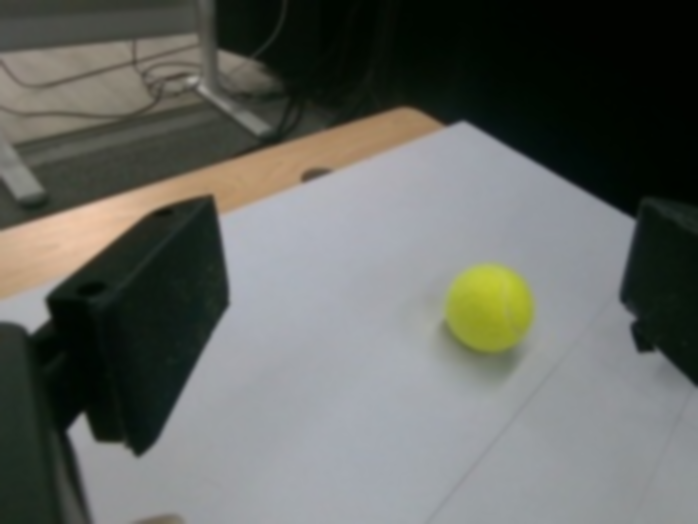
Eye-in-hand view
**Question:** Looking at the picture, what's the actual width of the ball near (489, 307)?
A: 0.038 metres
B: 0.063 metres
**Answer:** B

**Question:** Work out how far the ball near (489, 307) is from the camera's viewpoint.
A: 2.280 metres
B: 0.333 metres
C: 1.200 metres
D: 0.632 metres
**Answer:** B

